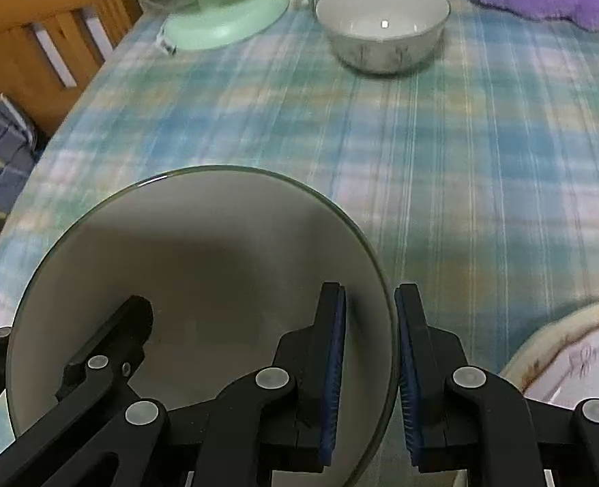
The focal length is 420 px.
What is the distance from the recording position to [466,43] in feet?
1.298

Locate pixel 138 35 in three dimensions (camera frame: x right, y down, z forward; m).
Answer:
(-0.243, -0.284, 0.520)

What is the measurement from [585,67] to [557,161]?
15.9 centimetres

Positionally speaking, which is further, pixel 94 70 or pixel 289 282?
pixel 94 70

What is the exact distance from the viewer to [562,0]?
36.5 centimetres

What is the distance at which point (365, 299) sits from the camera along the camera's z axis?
0.372 feet

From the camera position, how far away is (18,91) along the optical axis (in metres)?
0.829

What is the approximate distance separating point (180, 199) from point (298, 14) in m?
0.429

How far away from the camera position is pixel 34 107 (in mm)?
871

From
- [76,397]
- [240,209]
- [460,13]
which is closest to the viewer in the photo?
[76,397]

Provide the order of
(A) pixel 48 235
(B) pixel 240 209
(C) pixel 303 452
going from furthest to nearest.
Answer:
(A) pixel 48 235 → (B) pixel 240 209 → (C) pixel 303 452

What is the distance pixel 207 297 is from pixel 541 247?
0.239m

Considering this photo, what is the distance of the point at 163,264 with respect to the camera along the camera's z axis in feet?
0.504

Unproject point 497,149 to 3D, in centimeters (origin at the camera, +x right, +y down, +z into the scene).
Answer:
(16.6, -7.8, 32.2)

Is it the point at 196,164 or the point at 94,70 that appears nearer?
the point at 196,164

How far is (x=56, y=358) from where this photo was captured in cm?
12.7

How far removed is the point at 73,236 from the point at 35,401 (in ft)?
0.195

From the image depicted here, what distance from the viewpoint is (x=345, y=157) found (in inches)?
13.57

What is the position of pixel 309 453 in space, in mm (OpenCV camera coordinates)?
(1, 38, 69)

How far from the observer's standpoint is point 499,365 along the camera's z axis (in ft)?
0.788

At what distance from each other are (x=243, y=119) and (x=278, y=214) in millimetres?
279

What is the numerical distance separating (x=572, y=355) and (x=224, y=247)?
184 millimetres
